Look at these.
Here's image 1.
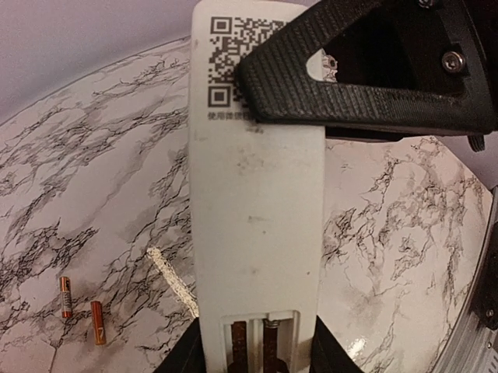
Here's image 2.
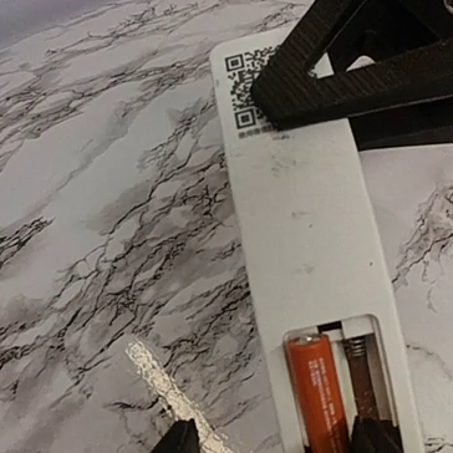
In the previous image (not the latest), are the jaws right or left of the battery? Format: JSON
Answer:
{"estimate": "right"}
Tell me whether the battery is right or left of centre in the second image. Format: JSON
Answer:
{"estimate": "right"}
